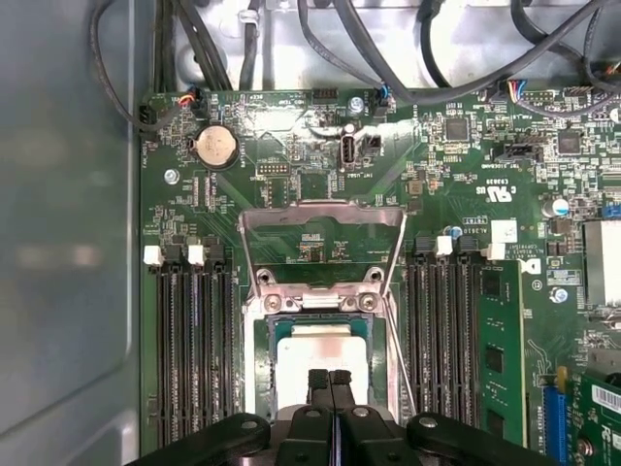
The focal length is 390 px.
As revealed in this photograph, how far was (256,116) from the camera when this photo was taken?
0.647 ft

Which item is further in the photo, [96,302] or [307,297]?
[307,297]

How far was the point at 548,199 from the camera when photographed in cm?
19.5

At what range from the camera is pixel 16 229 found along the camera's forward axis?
115mm

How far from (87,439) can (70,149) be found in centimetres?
11.3

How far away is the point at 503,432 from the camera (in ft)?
0.55

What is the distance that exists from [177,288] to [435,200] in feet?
0.45

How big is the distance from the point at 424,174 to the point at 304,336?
0.10 meters

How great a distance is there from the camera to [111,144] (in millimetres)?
173

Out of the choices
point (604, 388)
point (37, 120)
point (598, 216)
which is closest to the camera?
point (37, 120)

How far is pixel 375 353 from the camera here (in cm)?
19.0

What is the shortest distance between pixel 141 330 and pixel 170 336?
15 mm

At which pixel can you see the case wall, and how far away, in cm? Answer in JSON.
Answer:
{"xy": [68, 244], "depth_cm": 14.1}

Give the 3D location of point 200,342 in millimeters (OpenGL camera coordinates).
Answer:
(-53, -52, -190)

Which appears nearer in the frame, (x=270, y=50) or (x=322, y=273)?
(x=322, y=273)

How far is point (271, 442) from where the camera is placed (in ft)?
0.35

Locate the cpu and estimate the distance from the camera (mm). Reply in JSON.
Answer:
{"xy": [312, 352], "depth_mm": 182}

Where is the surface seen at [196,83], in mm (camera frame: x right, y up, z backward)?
(-62, 86, -214)

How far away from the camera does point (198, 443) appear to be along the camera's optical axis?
96 millimetres
